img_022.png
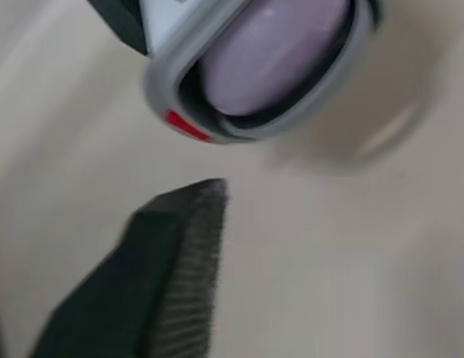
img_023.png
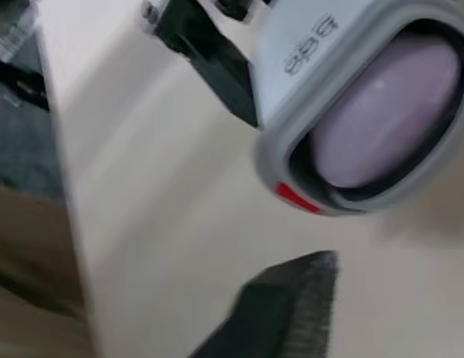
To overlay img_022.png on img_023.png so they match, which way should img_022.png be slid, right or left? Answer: right
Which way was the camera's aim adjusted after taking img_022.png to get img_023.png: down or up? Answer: up
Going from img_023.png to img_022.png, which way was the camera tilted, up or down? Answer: down
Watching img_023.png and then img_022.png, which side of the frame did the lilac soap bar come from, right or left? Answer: right
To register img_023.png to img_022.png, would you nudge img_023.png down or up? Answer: up
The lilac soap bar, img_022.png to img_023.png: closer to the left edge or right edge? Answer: right edge
